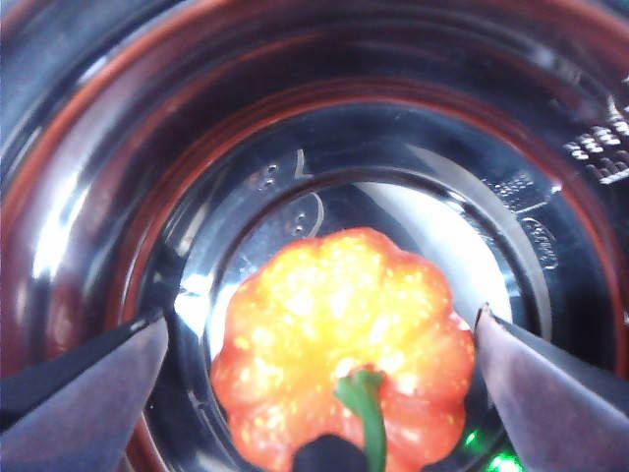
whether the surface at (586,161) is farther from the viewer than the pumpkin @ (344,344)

Yes

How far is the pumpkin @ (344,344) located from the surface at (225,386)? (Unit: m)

Just about 0.034 meters.

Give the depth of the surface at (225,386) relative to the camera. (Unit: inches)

About 4.7 inches from the camera.

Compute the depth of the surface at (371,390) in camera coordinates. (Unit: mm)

It's roughly 111 millimeters from the lens.

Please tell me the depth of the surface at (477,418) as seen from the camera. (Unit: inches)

6.2 inches from the camera.

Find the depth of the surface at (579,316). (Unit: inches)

6.4 inches from the camera.

